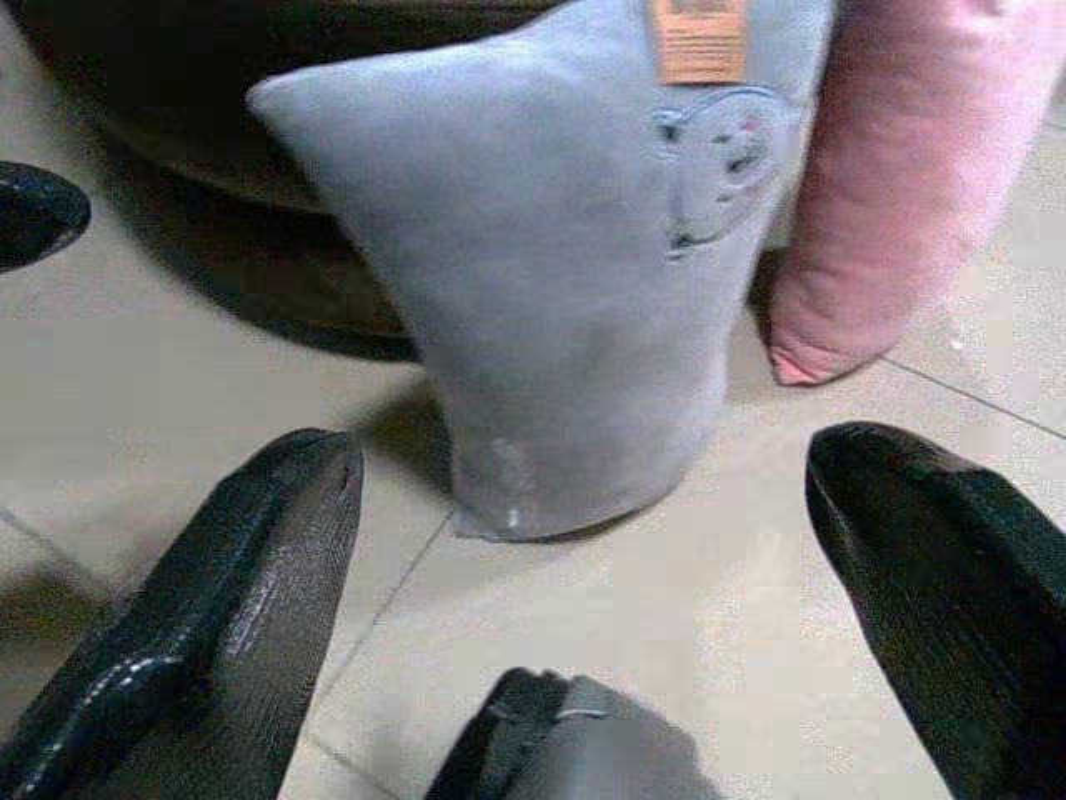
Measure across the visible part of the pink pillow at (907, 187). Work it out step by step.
Real size ~ 16.8 cm
Edge pixels: (809, 163), (999, 211)
Size in the image = sqrt((999 - 809)**2 + (211 - 163)**2) = 196 px
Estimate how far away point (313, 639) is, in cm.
8.4
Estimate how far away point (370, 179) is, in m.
0.30
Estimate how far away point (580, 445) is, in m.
0.44
